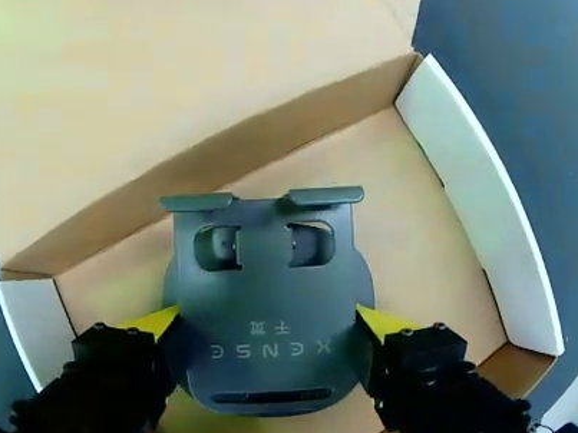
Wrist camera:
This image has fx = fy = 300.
How far is the phone stand near (266, 278) from me, looking through this camera? No need to be exact.
=> 88 mm
depth check: the point at (155, 69) beyond the point at (486, 205)?
=> yes
Give the depth of the point at (387, 360) relative to the camera. No need to be exact.
=> 69 mm
Estimate the distance from the camera to the point at (106, 331). No need to be exact.
=> 69 mm
Which has the larger depth value, the point at (462, 26) or the point at (309, 102)?
=> the point at (462, 26)
What's the depth to the point at (430, 93)? No need to be exact.
=> 101 mm
